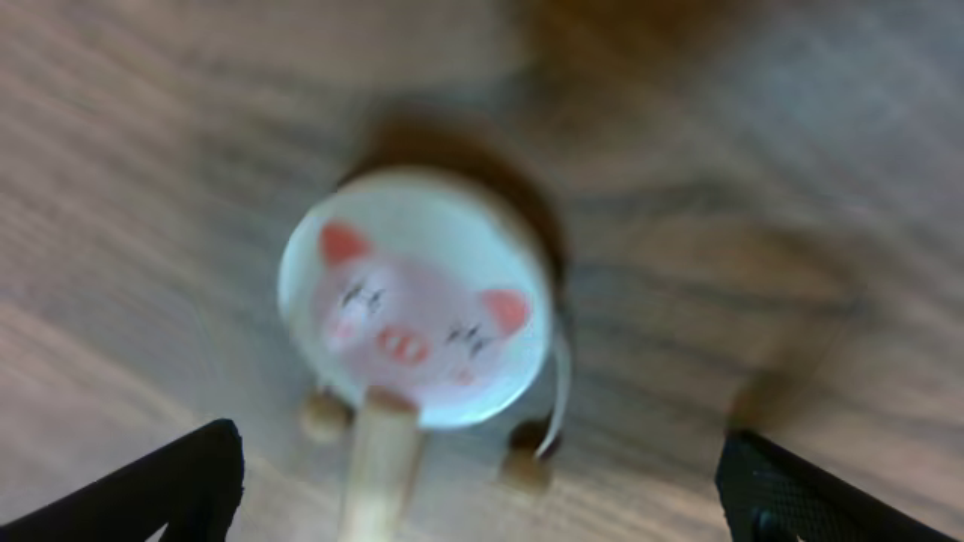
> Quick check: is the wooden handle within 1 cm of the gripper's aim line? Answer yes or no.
no
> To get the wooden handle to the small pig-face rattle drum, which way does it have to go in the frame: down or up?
up
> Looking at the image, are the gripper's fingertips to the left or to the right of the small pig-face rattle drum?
right
